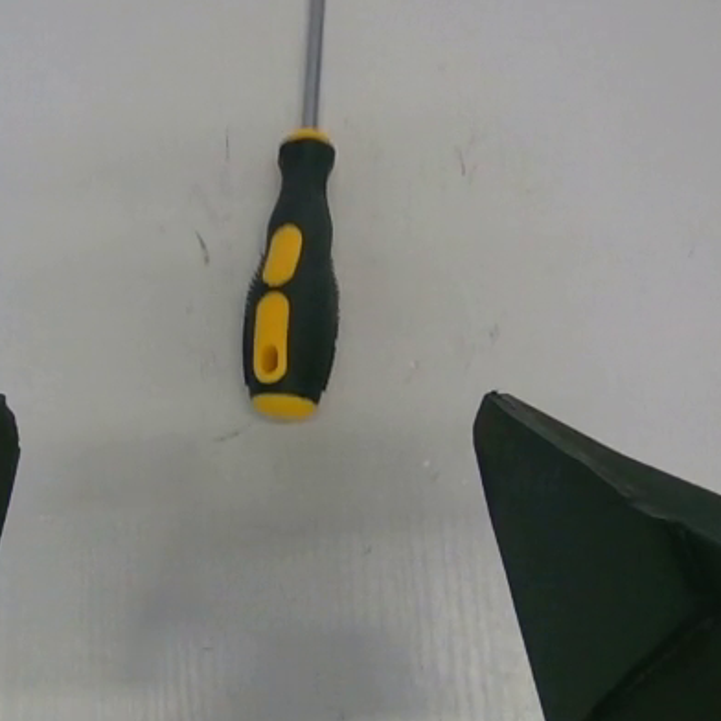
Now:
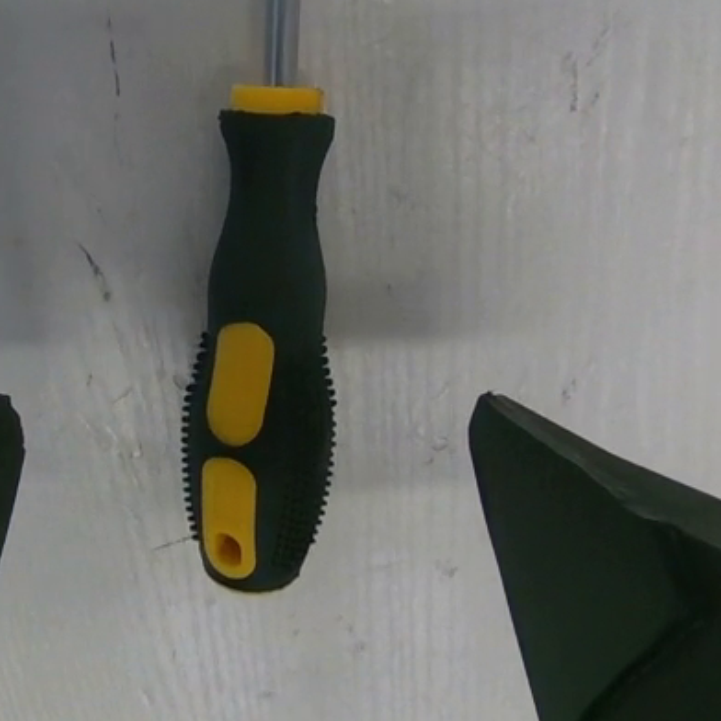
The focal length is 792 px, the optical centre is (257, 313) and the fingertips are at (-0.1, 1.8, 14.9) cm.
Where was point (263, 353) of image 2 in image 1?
[295, 239]
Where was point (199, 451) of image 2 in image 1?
[256, 296]
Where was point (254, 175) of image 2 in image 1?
[294, 166]
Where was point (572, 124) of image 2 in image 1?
[464, 181]
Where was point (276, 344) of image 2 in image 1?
[303, 239]
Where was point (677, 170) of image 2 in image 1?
[527, 206]
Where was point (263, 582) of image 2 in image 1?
[293, 386]
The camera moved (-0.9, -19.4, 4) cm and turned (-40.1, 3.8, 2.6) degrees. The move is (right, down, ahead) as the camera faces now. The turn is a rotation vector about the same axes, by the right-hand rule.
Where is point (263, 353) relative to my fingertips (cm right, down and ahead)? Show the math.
Match in image 1: (295, 239)
Lens distortion: small
With the camera's turn undone = (295, 239) rotated by (40.1, -3.8, -2.6) degrees = (223, -492)
Parallax in y = -492 − 353 = -845 px
Pixels from centre = -492 − 313 = -805 px
Depth = (focal length × move down − pixels from centre × move ahead) / parallax = (792 × (-19.4) − (-805) × 4) / (-845) = (-15364.8 − (-3220)) / (-845) = -12144.8 / (-845) = 14.4 cm
Right of the camera = (x − centre x) × depth / focal length = (263 − 257) × 14.4 / 792 = 0.1 cm
Down from the camera = (y − centre y) × depth / focal length = (353 − 313) × 14.4 / 792 = 0.7 cm
From the fingertips = (right, down, depth) − fingertips = (0.1, 0.7, 14.4) − (-0.1, 1.8, 14.9) = (0.2, -1.1, -0.5) cm
Between the fingers? maybe
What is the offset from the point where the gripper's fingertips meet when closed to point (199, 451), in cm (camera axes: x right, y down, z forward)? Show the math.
Match in image 1: (256, 296)
Lens distortion: small
With the camera's turn undone = (256, 296) rotated by (40.1, -3.8, -2.6) degrees = (175, -383)
Parallax in y = -383 − 451 = -834 px
Pixels from centre = -383 − 313 = -696 px
Depth = (focal length × move down − pixels from centre × move ahead) / parallax = (792 × (-19.4) − (-696) × 4) / (-834) = (-15364.8 − (-2784)) / (-834) = -12580.8 / (-834) = 15.1 cm
Right of the camera = (x − centre x) × depth / focal length = (199 − 257) × 15.1 / 792 = -1.1 cm
Down from the camera = (y − centre y) × depth / focal length = (451 − 313) × 15.1 / 792 = 2.6 cm
From the fingertips = (right, down, depth) − fingertips = (-1.1, 2.6, 15.1) − (-0.1, 1.8, 14.9) = (-1.0, 0.8, 0.2) cm
Between the fingers? yes
